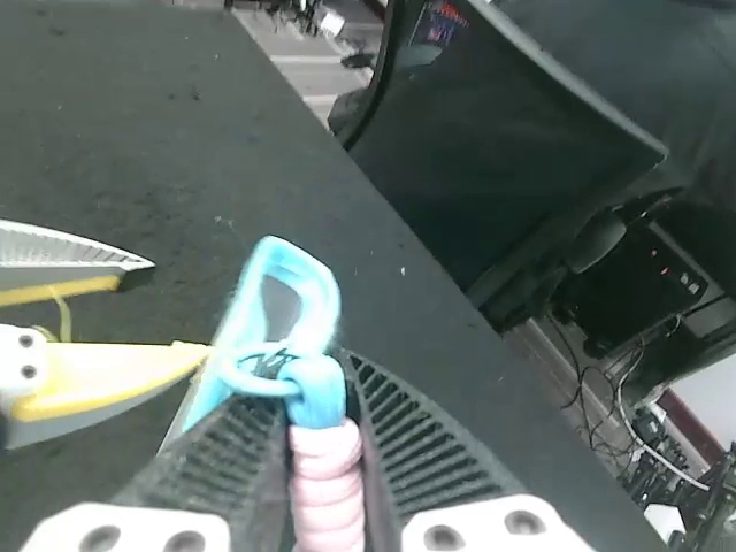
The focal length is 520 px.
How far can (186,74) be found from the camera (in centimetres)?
57.5

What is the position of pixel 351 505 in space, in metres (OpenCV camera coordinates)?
(-0.002, 0.048, 0.108)

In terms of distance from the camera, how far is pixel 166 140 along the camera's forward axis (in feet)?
1.660

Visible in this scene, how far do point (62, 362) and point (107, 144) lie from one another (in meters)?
0.374

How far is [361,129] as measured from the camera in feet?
2.580

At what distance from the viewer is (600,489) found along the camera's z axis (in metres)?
0.480

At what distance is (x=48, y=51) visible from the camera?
1.676 feet

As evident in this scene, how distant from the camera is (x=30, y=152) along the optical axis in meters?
0.437

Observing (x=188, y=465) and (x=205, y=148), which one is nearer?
(x=188, y=465)

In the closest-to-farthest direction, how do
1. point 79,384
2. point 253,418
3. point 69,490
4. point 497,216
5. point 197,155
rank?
point 253,418 → point 79,384 → point 69,490 → point 197,155 → point 497,216

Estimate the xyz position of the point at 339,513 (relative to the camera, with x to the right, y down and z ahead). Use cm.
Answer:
(-0.4, 4.9, 10.7)

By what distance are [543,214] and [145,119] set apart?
47.0 centimetres

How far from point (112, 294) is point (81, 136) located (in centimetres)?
16.9

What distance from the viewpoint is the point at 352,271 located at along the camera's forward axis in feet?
1.662

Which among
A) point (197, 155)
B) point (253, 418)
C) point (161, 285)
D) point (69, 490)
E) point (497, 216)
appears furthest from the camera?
point (497, 216)

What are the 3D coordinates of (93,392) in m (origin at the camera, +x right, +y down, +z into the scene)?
(-0.080, 0.036, 0.157)

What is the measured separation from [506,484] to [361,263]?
43.2 cm

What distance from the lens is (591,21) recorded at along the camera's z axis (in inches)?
22.34

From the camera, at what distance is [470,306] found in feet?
1.792

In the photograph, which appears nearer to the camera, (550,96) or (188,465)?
(188,465)

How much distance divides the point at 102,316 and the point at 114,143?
182 millimetres

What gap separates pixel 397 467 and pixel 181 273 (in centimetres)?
37.2

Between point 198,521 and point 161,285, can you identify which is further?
point 161,285
